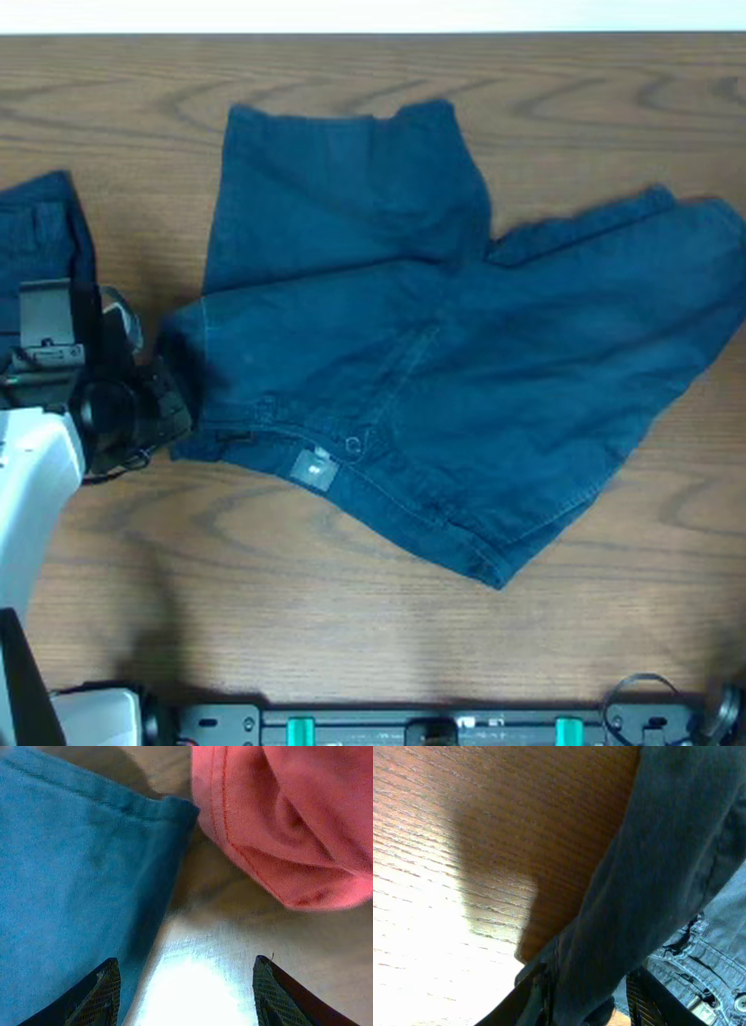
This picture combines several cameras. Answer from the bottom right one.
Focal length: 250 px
**Question:** How far from the tips of my gripper is the metal button at (742, 1003)? Round it.
**Answer:** 0.13 meters.

